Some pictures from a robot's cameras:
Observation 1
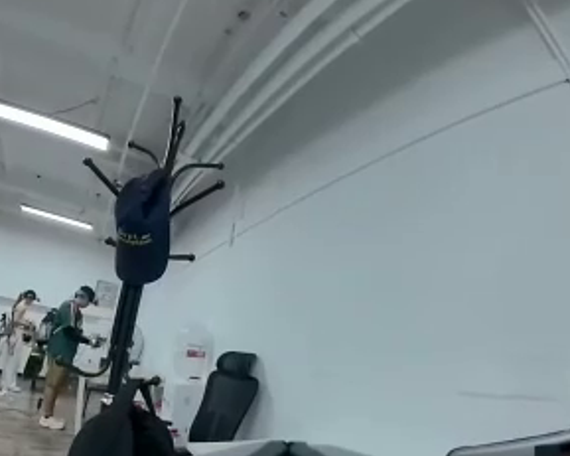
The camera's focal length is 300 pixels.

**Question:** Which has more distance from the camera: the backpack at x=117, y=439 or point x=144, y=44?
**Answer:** point x=144, y=44

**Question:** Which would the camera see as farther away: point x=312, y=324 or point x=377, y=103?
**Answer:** point x=377, y=103

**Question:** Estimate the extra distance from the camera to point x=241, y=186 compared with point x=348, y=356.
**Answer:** 5.4 ft

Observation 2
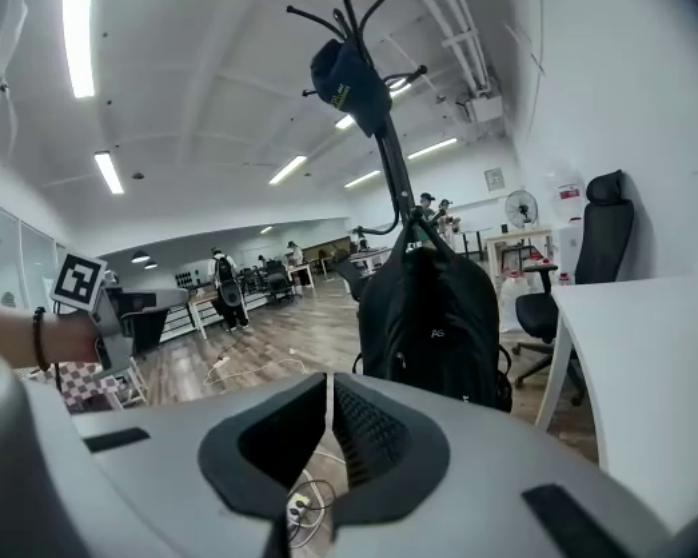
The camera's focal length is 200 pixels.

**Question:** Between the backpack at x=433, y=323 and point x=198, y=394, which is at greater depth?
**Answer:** point x=198, y=394

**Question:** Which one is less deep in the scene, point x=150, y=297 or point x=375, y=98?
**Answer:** point x=150, y=297

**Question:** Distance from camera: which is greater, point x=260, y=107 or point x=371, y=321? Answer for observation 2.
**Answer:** point x=260, y=107

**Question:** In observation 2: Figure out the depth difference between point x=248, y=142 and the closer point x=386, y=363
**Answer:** 10.1 ft

